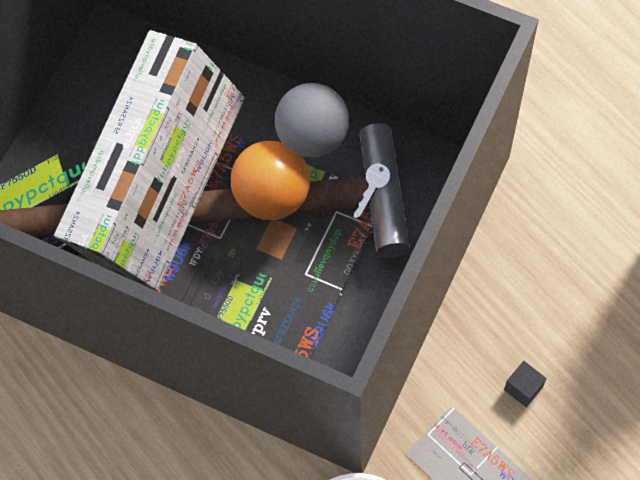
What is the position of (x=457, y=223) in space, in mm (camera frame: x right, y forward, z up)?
(99, 1012, 12)

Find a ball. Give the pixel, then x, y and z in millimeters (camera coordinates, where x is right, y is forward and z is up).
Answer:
(311, 120), at (-6, 1050, 89)

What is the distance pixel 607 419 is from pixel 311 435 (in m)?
0.24

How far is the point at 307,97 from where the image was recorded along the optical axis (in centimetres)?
105.5

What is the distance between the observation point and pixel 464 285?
114.3 cm

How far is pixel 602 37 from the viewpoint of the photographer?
1.23 meters

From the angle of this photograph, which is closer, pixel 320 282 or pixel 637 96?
pixel 320 282

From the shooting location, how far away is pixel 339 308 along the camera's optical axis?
3.728 feet

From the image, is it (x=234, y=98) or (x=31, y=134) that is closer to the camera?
(x=234, y=98)

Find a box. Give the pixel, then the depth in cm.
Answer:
(151, 161), 101.7 cm

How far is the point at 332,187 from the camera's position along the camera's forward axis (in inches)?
44.53

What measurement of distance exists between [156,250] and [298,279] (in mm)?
130

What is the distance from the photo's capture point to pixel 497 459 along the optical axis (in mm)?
1087

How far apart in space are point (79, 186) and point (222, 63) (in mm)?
255

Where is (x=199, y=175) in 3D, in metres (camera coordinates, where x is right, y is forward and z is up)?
(-0.093, 1.083, 0.050)

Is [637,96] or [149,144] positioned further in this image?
[637,96]

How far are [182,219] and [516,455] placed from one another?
1.035ft

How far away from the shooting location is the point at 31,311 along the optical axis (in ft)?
3.59

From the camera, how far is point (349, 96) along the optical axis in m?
1.20
